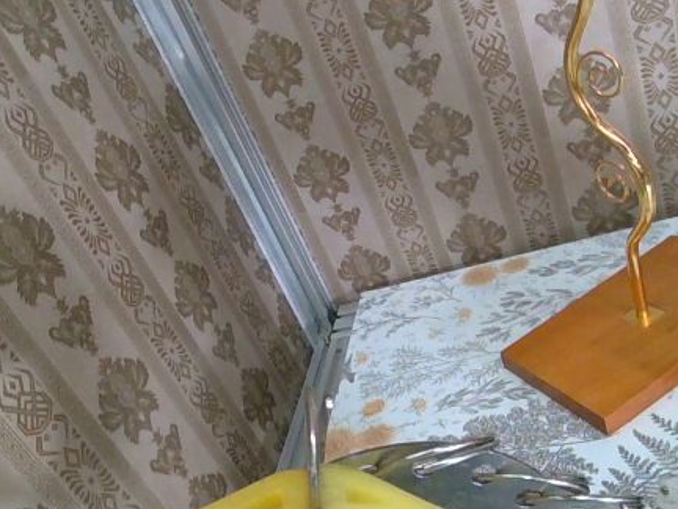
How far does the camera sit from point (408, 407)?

roughly 56.2 cm

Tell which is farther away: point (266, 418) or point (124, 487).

point (266, 418)

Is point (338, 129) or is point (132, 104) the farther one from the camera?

point (338, 129)

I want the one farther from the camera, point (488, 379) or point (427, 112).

point (427, 112)

